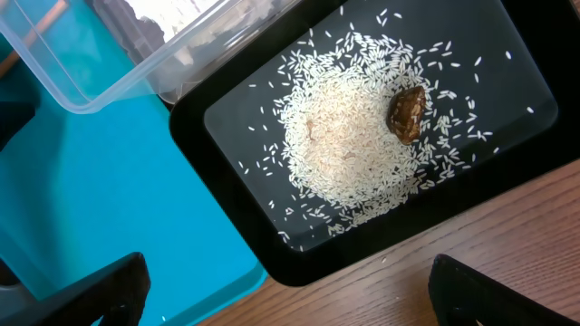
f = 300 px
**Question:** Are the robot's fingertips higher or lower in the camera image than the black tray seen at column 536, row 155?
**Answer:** lower

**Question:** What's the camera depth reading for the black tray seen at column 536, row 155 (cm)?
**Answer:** around 21.5 cm

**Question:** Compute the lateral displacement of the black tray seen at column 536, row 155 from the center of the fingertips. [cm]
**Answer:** 18.4 cm right

